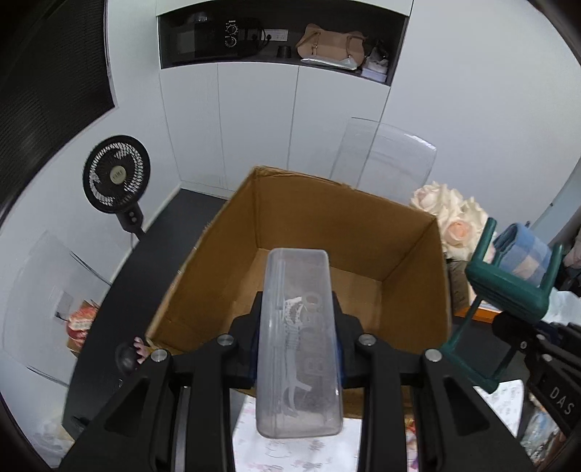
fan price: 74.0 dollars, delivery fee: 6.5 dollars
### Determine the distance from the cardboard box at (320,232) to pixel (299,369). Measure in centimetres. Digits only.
31.1

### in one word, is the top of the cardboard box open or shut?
open

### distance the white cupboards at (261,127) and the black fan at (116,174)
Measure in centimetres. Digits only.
79.8

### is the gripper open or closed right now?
the gripper looks closed around a clear plastic item.

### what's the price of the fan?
the fan's price is 74.0 dollars.

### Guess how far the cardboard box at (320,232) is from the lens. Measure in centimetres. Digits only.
37.5

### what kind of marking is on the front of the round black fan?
it has a ring of pale marks around its centre.

